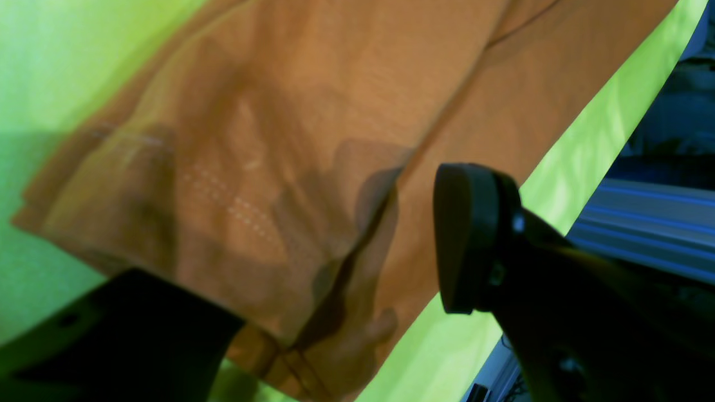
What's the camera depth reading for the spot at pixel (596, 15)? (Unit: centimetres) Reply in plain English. About 21.0 cm from the camera.
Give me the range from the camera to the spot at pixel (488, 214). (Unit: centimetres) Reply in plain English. About 8.0 cm.
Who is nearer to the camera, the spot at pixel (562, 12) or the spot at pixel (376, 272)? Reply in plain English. The spot at pixel (376, 272) sits closer.
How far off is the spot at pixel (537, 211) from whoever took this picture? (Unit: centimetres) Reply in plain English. Close to 22.7 cm.
